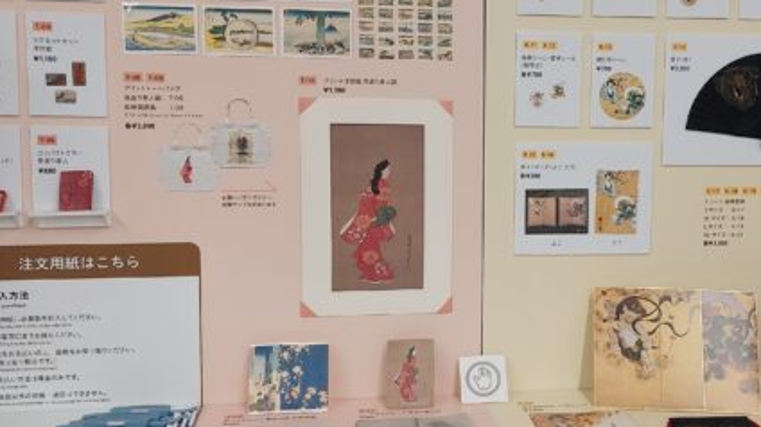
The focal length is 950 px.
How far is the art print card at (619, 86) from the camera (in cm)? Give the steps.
Edge pixels: (622, 33), (622, 128)
Real span: about 21.5 cm
Apparent span = 128 - 33 = 95 px
Distance from the camera = focal length * real span / apparent span = 950 * 21.5 / 95 = 215.0 cm
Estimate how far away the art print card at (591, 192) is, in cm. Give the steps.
Edge pixels: (514, 198), (651, 198)
Real span: about 31.0 cm
Apparent span = 651 - 514 = 137 px
Distance from the camera = focal length * real span / apparent span = 950 * 31.0 / 137 = 215.0 cm
